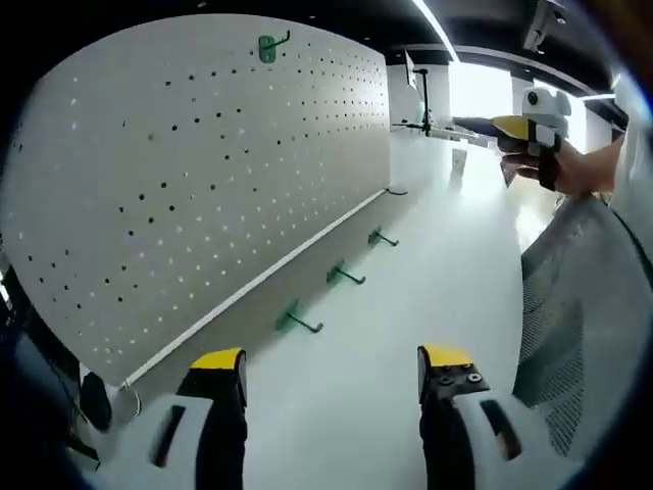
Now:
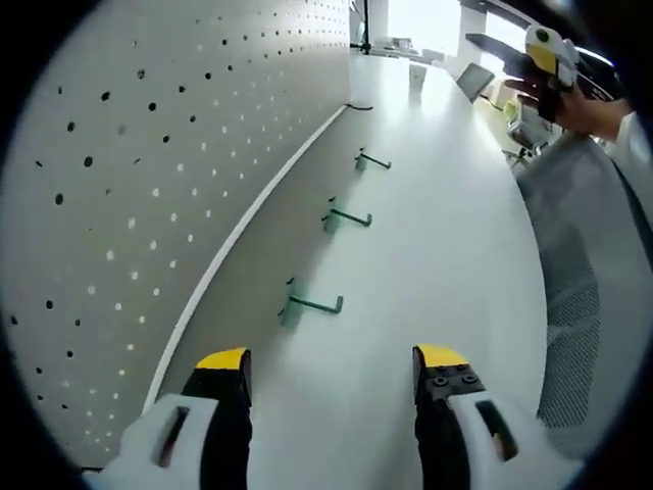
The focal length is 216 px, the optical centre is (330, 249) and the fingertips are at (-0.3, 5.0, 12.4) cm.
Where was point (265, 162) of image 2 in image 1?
[290, 236]
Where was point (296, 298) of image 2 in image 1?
[292, 316]
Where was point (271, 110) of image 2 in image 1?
[310, 191]
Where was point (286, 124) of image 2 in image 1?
[322, 203]
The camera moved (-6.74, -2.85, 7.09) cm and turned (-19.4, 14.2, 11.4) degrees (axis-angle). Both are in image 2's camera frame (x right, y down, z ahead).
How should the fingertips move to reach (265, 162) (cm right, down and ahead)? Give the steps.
In image 1: (290, 236)
Lens distortion: too large to triangulate
Depth by eye ≈ 21.8 cm
Right of the camera ≈ -7.1 cm
Down from the camera ≈ -9.6 cm
From the fingertips = (right, down, depth) − fingertips = (-7.1, -9.6, 21.8) − (-0.3, 5.0, 12.4) = (-6.8, -14.6, 9.4) cm
Between the fingers? no
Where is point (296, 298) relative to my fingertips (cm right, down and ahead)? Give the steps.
In image 1: (292, 316)
Lens distortion: small
Without the rotation = (292, 316) rotated by (19.4, -14.2, -11.4) degrees = (244, 255)
Shift in x = 244 − 296 = -52 px
Pixels from centre = 244 − 330 = -86 px
Depth = (focal length × move right − pixels from centre × move ahead) ÷ shift = (216 × (-6.74) − (-86) × 7.09) ÷ (-52) = (-1455.84 − (-609.74)) ÷ (-52) = -846.1 ÷ (-52) = 16.3 cm
Right of the camera = (x − centre x) × depth ÷ focal length = (296 − 330) × 16.3 ÷ 216 = -2.6 cm
Down from the camera = (y − centre y) × depth ÷ focal length = (298 − 249) × 16.3 ÷ 216 = 3.7 cm
From the fingertips = (right, down, depth) − fingertips = (-2.6, 3.7, 16.3) − (-0.3, 5.0, 12.4) = (-2.3, -1.3, 3.9) cm
Between the fingers? no
